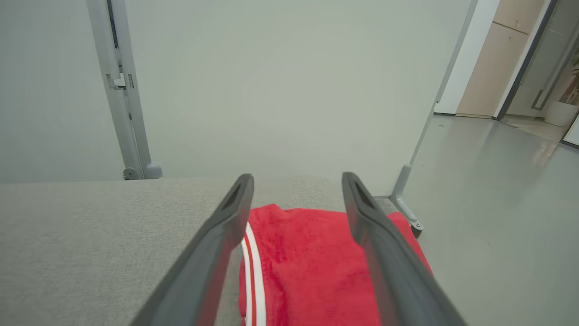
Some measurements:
[INFO] farther from viewpoint the garment @ (312, 263) vs the doorway @ (520, 68): doorway
[INFO] farther from viewpoint pixel (282, 67) vs pixel (415, 276): pixel (282, 67)
[INFO] farther from viewpoint pixel (210, 15) vs pixel (530, 147): pixel (530, 147)
[INFO] farther from viewpoint pixel (144, 294) vs pixel (93, 117): pixel (93, 117)
[INFO] depth of pixel (298, 236) (cm): 23.0
